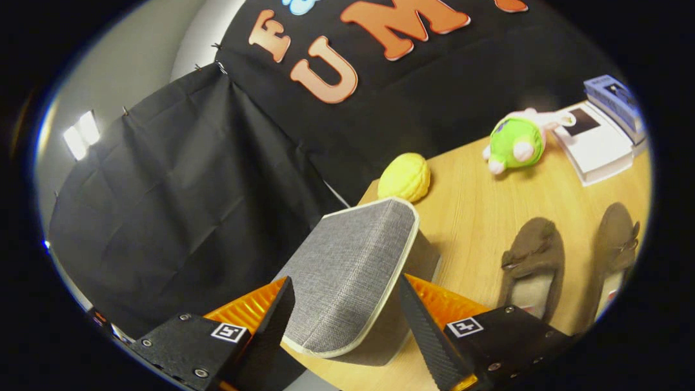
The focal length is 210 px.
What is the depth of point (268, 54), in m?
0.793
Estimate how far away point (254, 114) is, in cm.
103.8
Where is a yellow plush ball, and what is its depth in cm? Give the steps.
Location: (406, 175)
Endpoints: (382, 174), (430, 179)
Size in the image = √((430 − 382)² + (179 − 174)²) = 48 px
Actual size ≈ 13.1 cm
Depth = focal length × actual size ÷ size in the image = 210 × 13.1 ÷ 48 = 57.3 cm
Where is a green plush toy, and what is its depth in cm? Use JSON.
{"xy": [515, 150], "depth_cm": 28.8}
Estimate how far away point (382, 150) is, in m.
0.931
